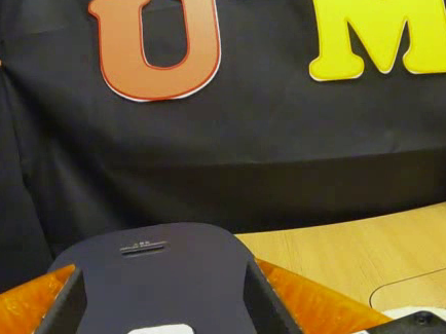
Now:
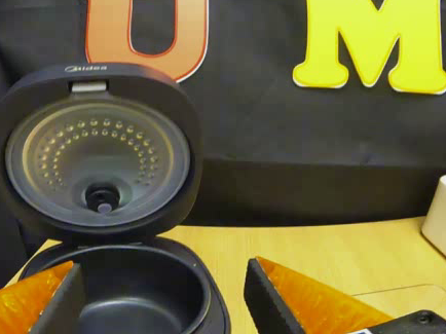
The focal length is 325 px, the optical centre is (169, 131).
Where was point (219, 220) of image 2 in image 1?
[254, 225]
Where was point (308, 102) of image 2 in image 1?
[329, 96]
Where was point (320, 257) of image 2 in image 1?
[358, 249]
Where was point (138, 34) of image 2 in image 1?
[151, 48]
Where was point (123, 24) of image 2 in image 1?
[135, 39]
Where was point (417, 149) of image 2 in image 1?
[442, 129]
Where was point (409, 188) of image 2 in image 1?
[440, 170]
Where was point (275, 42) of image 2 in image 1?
[288, 40]
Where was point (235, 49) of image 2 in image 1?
[249, 52]
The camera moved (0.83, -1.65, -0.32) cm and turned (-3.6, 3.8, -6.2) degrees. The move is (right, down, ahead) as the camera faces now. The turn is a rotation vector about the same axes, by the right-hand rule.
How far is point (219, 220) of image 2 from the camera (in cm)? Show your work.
In image 1: (254, 225)
Lens distortion: too large to triangulate
Depth ≈ 69.5 cm
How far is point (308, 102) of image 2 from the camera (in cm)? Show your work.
In image 1: (329, 96)
Lens distortion: too large to triangulate
Depth ≈ 58.3 cm
